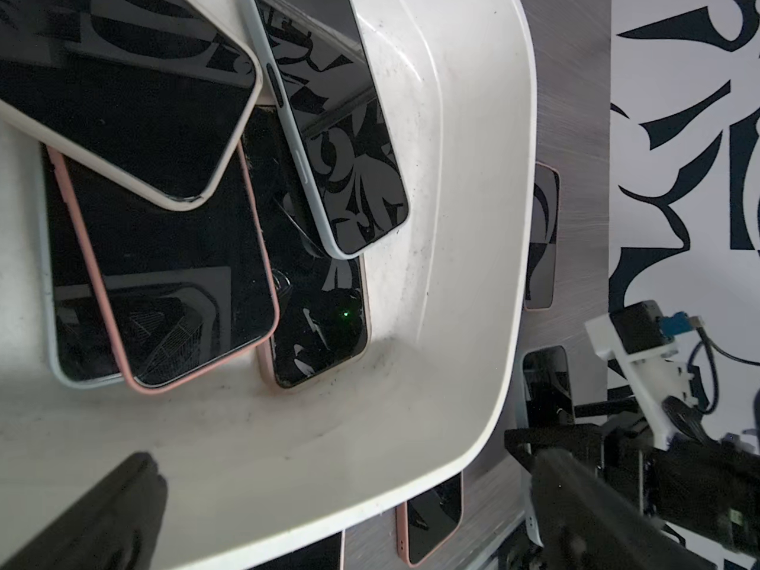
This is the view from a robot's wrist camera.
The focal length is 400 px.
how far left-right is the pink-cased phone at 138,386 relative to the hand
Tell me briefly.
81 mm left, roughly.
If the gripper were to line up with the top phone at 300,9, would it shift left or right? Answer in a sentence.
For the top phone at 300,9, it's left.
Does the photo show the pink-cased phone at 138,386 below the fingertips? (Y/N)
N.
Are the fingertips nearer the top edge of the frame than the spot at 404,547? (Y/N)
Y.
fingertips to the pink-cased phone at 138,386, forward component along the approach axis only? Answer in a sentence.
The pink-cased phone at 138,386 is 60 mm ahead.
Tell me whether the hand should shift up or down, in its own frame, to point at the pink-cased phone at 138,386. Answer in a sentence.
Shift down.
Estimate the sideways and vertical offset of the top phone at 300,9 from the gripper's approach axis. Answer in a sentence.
Go 20 mm left and 102 mm up.
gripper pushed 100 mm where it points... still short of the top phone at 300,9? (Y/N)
Y
